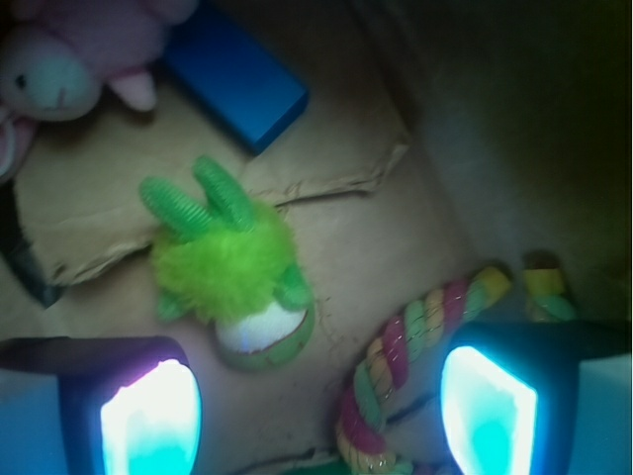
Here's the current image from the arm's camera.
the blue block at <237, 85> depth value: 12.3 centimeters.
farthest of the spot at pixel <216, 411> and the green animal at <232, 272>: The spot at pixel <216, 411>.
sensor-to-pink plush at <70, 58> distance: 9.8 centimeters.
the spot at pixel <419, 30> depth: 12.6 centimeters.
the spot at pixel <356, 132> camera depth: 14.1 centimeters.
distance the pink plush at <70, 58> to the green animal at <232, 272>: 8.8 centimeters.
